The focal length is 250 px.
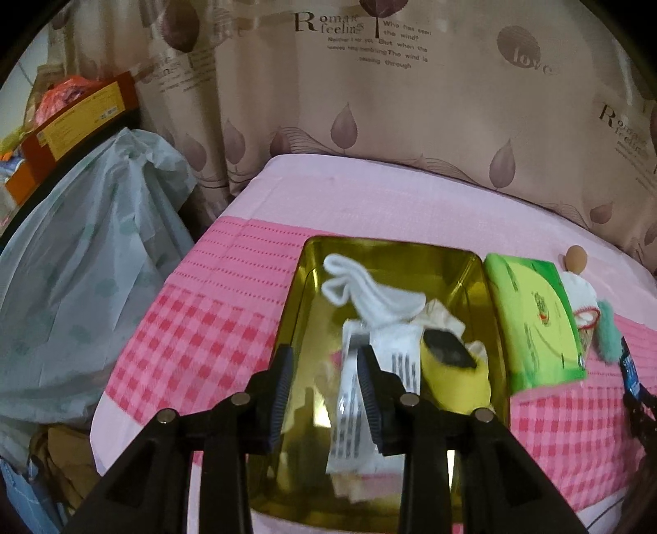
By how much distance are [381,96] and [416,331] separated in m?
0.361

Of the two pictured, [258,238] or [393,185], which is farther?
[393,185]

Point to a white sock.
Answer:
(366, 296)

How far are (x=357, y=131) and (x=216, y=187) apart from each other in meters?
0.317

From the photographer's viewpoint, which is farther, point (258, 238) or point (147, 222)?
point (147, 222)

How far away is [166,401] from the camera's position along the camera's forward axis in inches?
7.37

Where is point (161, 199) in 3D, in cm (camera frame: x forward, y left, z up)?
(59.5, 47.2, 24.3)

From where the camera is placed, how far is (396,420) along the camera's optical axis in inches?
2.84

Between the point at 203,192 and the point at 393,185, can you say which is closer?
the point at 393,185

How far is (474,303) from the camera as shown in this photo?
8.49 inches

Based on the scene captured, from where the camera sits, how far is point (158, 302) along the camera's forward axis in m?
0.258

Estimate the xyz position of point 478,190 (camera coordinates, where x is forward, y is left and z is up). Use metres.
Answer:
(0.362, -0.273, 0.162)

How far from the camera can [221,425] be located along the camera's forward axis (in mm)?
63

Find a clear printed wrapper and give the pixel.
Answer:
[350,410]

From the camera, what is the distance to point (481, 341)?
0.620ft

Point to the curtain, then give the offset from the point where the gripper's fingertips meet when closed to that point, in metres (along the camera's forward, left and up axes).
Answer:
(411, 115), offset (0.191, -0.140, 0.301)

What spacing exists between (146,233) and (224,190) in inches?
10.05

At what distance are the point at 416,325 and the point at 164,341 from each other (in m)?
0.246

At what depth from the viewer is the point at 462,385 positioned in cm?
13.2

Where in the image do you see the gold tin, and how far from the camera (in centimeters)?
[394,251], 23.7 centimeters

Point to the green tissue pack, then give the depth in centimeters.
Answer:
(534, 321), 14.8 centimeters

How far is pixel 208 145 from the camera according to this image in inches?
16.05
